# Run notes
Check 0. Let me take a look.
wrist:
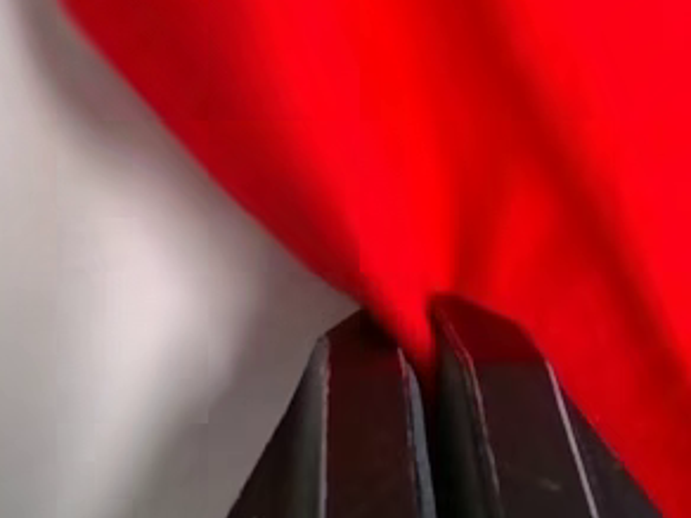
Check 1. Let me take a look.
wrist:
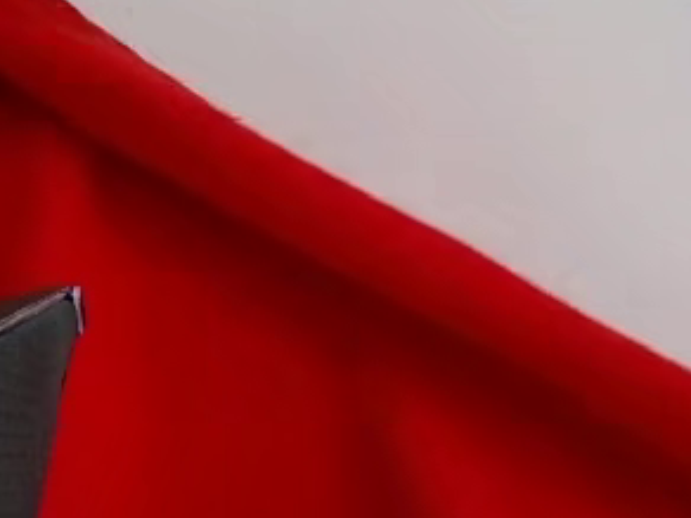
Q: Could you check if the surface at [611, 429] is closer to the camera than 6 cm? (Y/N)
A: N
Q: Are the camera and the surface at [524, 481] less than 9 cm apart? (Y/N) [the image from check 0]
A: Y
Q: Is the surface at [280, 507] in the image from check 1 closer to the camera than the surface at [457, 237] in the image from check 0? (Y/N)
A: N
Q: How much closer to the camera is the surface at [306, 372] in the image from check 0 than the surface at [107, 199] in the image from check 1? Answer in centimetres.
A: 9.7
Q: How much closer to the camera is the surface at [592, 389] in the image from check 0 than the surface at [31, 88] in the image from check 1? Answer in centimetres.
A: 8.2
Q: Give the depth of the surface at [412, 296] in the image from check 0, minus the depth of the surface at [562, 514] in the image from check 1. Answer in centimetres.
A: -6.7
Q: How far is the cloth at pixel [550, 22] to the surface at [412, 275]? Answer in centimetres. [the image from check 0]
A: 3.6
